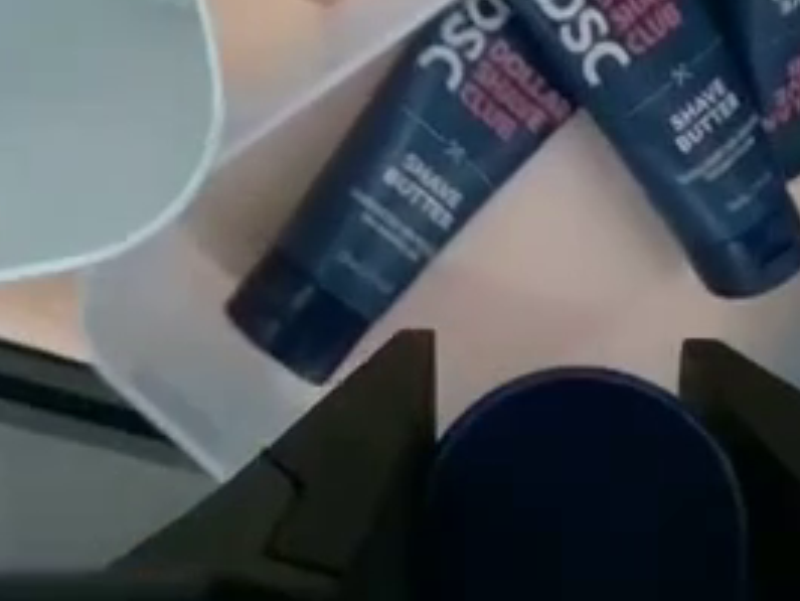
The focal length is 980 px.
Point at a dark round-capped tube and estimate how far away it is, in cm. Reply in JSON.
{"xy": [581, 493], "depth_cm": 7.9}
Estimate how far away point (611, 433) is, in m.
0.079
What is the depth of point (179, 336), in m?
0.188
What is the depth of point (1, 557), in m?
0.243
